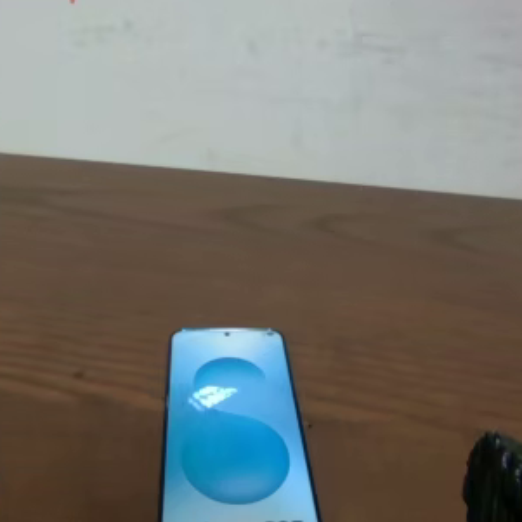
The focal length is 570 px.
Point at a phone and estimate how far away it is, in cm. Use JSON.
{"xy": [236, 502], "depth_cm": 26.3}
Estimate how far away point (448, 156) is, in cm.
58.7
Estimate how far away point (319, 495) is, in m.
0.28
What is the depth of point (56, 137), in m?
0.60
